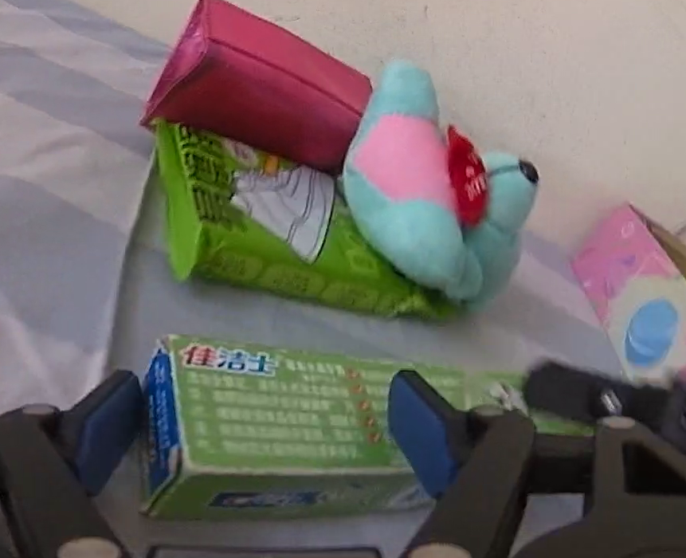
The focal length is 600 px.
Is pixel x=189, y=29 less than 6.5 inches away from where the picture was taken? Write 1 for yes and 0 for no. 0
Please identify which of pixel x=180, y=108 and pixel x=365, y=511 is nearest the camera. Pixel x=365, y=511.
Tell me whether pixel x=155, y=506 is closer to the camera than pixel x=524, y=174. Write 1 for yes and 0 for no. 1
